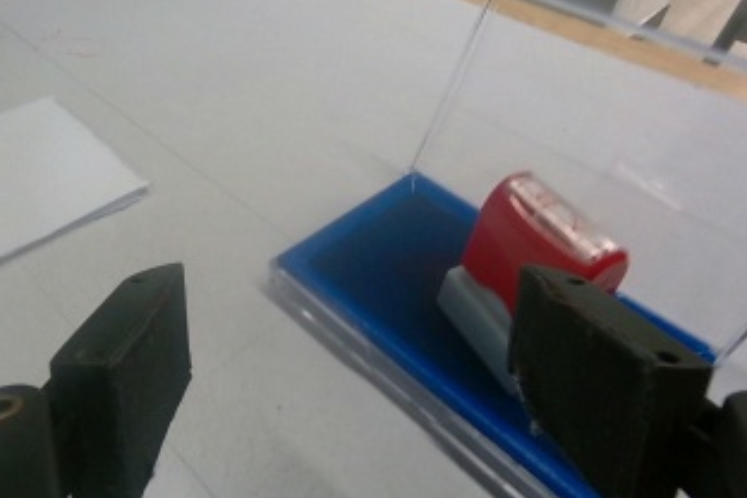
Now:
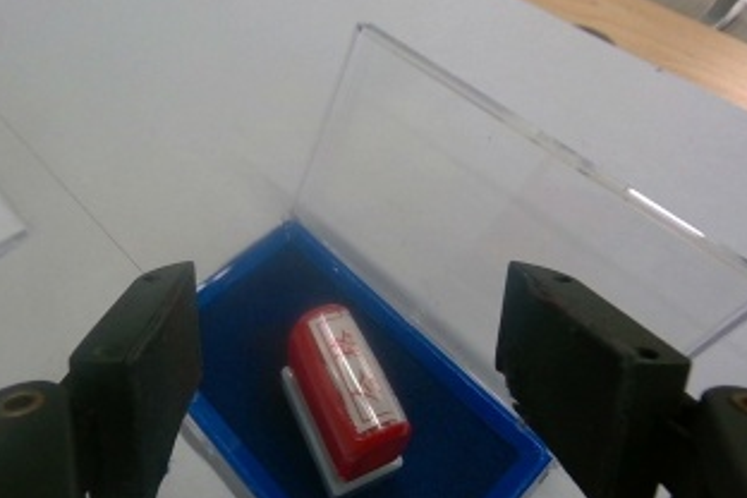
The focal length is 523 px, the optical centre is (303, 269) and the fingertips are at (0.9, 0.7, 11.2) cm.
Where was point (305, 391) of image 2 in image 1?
[483, 277]
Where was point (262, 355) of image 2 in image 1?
[411, 275]
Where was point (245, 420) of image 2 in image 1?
[405, 326]
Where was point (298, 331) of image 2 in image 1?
[486, 208]
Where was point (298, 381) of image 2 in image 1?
[470, 274]
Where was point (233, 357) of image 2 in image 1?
[383, 276]
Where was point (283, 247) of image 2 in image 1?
[409, 196]
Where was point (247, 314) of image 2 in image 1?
[389, 243]
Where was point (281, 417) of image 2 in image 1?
[442, 323]
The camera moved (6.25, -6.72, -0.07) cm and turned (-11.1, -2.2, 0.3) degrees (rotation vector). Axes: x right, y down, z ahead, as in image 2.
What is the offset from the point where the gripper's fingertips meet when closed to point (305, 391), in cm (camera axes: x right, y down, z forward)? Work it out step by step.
In image 1: (483, 277)
Lens distortion: small
With the camera's turn undone = (483, 277) rotated by (11.1, 2.2, -0.3) degrees = (509, 173)
Shift in y = 173 - 391 = -218 px
Pixels from centre = 173 - 269 = -96 px
Depth = (focal length * move down - pixels from centre * move ahead) / shift = (523 * (-6.72) - (-96) * (-0.07)) / (-218) = (-3514.56 - 6.72) / (-218) = -3521.28 / (-218) = 16.2 cm
Right of the camera = (x - centre x) * depth / focal length = (305 - 303) * 16.2 / 523 = 0.1 cm
Down from the camera = (y - centre y) * depth / focal length = (391 - 269) * 16.2 / 523 = 3.8 cm
Offset = (right, down, depth) - fingertips = (0.1, 3.8, 16.2) - (0.9, 0.7, 11.2) = (-0.8, 3.1, 5.0) cm
Between the fingers? no
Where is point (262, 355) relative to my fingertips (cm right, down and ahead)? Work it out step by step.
In image 1: (411, 275)
Lens distortion: small
With the camera's turn undone = (411, 275) rotated by (11.1, 2.2, -0.3) degrees = (434, 172)
Shift in y = 172 - 355 = -183 px
Pixels from centre = 172 - 269 = -97 px
Depth = (focal length * move down - pixels from centre * move ahead) / shift = (523 * (-6.72) - (-97) * (-0.07)) / (-183) = (-3514.56 - 6.79) / (-183) = -3521.35 / (-183) = 19.2 cm
Right of the camera = (x - centre x) * depth / focal length = (262 - 303) * 19.2 / 523 = -1.5 cm
Down from the camera = (y - centre y) * depth / focal length = (355 - 269) * 19.2 / 523 = 3.2 cm
Offset = (right, down, depth) - fingertips = (-1.5, 3.2, 19.2) - (0.9, 0.7, 11.2) = (-2.4, 2.5, 8.0) cm
Between the fingers? no
